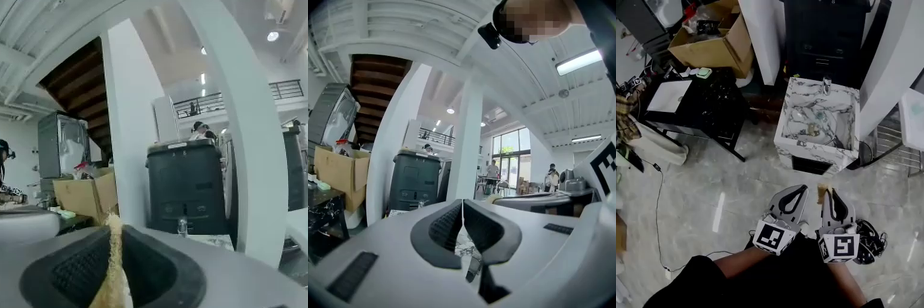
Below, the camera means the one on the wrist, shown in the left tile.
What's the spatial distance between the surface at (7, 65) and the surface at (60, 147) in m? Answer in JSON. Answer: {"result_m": 1.60}
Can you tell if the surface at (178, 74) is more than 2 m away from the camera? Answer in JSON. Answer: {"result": true}
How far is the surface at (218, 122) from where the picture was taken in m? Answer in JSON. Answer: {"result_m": 5.51}
